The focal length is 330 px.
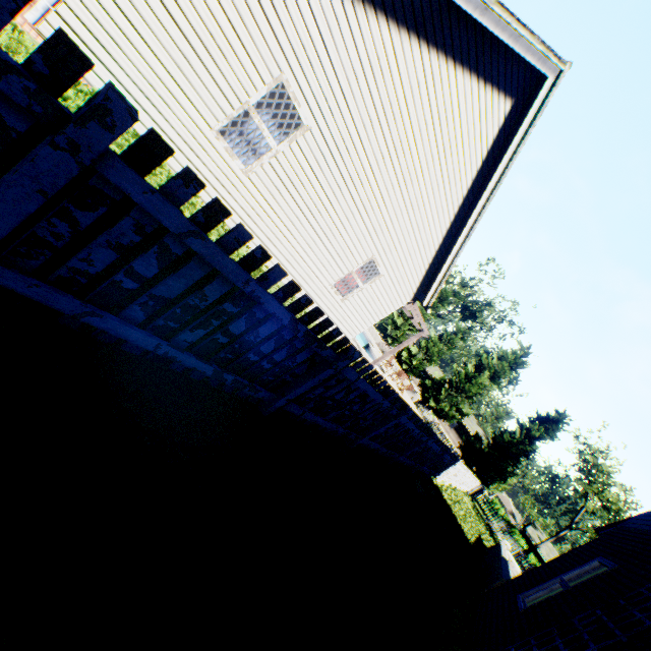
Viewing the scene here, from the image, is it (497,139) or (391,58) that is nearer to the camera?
(391,58)

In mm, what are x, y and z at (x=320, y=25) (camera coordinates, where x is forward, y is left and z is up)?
(5207, 73, 4792)

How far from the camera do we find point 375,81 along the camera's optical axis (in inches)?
240

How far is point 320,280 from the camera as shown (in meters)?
9.35

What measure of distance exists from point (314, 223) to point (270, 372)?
5.53 m

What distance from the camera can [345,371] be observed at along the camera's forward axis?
367 centimetres

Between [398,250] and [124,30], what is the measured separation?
7393mm

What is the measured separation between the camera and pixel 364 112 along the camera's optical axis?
21.1 ft

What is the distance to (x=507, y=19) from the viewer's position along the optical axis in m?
5.71

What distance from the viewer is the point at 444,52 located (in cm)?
618

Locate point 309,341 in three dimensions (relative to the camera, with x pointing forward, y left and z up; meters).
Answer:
(2.98, 0.14, -0.14)

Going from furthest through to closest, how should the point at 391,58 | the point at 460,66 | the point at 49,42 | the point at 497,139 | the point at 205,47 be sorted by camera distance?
the point at 497,139, the point at 460,66, the point at 391,58, the point at 205,47, the point at 49,42

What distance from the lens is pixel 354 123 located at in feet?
21.4

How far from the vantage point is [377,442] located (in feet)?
21.2

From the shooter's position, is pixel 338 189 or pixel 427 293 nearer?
pixel 338 189

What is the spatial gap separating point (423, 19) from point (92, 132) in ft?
22.5

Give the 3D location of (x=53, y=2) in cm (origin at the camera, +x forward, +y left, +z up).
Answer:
(409, 342, 406)

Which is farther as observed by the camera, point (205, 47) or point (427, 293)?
point (427, 293)

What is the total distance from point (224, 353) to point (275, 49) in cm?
527

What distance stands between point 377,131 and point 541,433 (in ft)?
114

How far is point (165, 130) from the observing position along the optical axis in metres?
5.43

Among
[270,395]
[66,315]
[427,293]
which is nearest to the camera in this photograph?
[66,315]

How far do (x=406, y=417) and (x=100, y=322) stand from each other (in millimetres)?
5138
